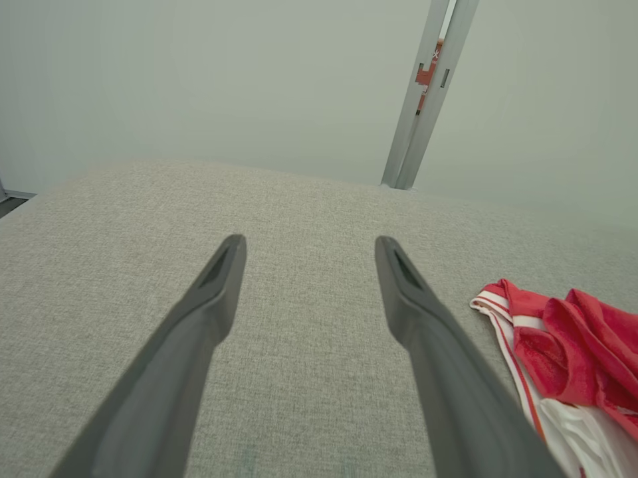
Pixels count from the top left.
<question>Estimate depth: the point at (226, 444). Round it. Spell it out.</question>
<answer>seventeen centimetres</answer>
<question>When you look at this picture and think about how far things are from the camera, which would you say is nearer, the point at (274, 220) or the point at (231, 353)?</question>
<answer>the point at (231, 353)</answer>
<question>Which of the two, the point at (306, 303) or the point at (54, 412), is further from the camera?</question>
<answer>the point at (306, 303)</answer>
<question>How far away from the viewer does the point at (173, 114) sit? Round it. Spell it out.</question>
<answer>sixty-nine centimetres</answer>
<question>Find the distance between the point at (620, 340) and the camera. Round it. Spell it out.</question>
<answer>twenty-two centimetres</answer>
